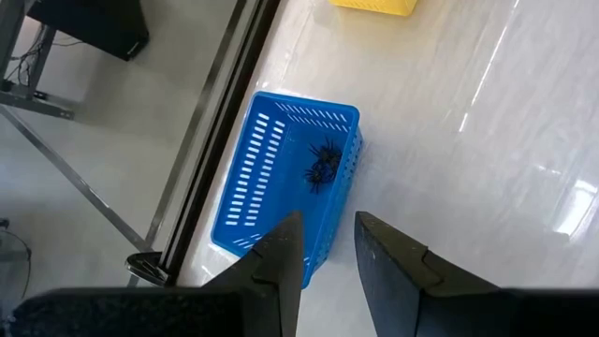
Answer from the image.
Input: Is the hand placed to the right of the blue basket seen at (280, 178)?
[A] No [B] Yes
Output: B
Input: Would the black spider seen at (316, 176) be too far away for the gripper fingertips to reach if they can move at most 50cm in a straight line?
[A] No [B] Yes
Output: A
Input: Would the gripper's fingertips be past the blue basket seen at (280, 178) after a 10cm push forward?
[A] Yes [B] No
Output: B
